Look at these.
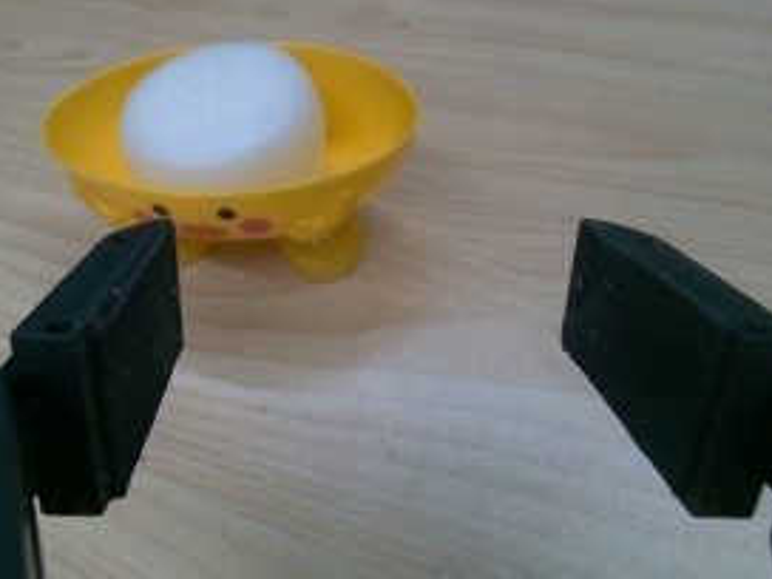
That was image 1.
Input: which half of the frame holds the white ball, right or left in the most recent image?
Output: Left
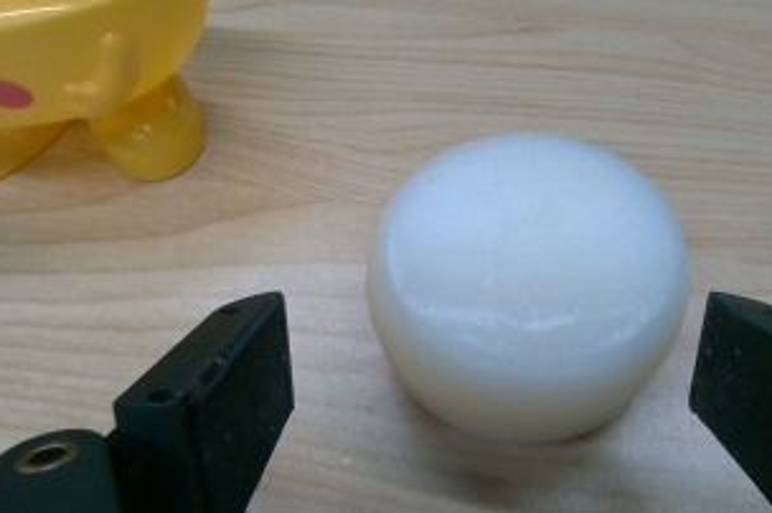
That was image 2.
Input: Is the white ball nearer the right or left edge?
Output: Right
